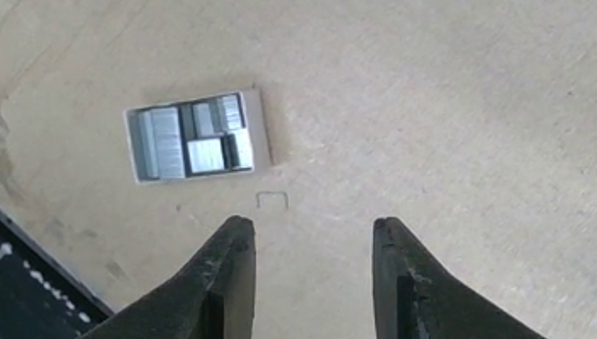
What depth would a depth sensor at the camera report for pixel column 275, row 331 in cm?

approx. 28.9 centimetres

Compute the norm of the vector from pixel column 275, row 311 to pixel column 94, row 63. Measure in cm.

approx. 12.6 centimetres

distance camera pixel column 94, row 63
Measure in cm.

approx. 30.7 centimetres

